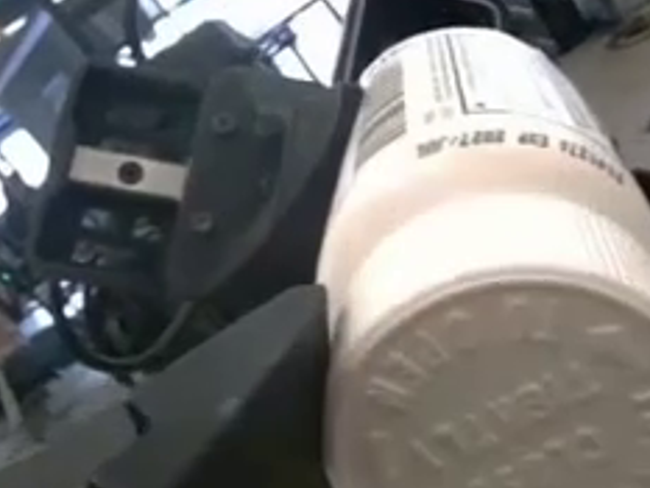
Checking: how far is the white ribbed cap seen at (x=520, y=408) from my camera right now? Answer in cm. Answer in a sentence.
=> The white ribbed cap seen at (x=520, y=408) lies at roughly 9.4 cm from the camera.
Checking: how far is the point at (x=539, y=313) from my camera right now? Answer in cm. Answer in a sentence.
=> The point at (x=539, y=313) lies at roughly 8.9 cm from the camera.
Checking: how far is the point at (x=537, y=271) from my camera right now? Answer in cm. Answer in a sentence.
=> The point at (x=537, y=271) lies at roughly 8.8 cm from the camera.
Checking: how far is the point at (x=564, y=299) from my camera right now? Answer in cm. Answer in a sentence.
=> The point at (x=564, y=299) lies at roughly 8.8 cm from the camera.
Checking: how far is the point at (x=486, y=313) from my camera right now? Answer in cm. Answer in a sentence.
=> The point at (x=486, y=313) lies at roughly 9.0 cm from the camera.
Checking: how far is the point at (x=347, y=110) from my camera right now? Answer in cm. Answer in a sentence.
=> The point at (x=347, y=110) lies at roughly 16.6 cm from the camera.
